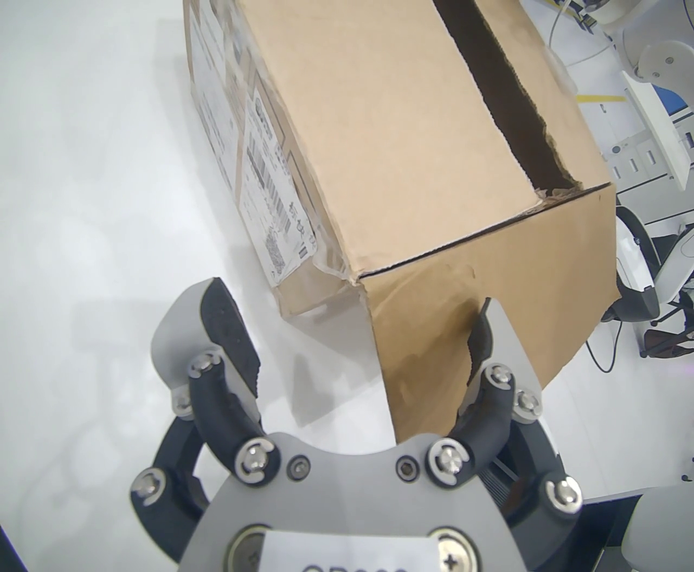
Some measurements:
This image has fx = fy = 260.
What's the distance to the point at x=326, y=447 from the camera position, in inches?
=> 9.1 in
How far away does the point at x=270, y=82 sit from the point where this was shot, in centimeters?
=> 9.7 cm
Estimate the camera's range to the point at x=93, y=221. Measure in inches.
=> 7.4 in
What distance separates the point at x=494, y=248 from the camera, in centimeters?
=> 12.6 cm
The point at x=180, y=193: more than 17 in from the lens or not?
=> nope
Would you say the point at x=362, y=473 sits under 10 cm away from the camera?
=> yep
